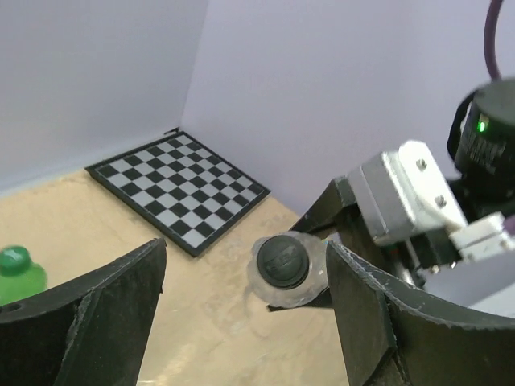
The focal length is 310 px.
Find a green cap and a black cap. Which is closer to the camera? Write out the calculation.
Green cap: pixel (14, 257), depth ≈ 34.1 cm
Black cap: pixel (283, 259), depth ≈ 17.2 cm
Depths: 17.2 < 34.1
Answer: black cap
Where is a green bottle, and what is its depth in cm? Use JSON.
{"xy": [22, 277], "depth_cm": 35.3}
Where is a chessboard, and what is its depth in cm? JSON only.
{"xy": [179, 185], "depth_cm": 73.2}
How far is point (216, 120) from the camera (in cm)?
89.0
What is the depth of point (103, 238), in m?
0.579
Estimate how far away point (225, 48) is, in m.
0.796
